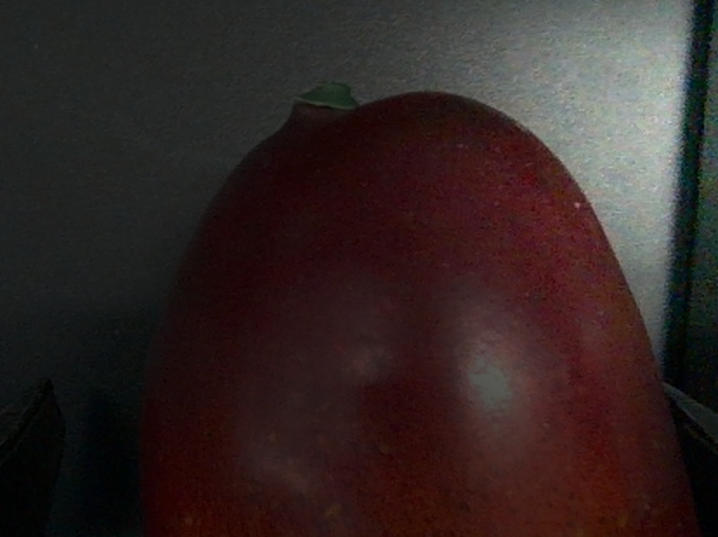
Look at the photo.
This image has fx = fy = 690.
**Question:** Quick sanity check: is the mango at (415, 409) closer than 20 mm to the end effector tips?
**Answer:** No

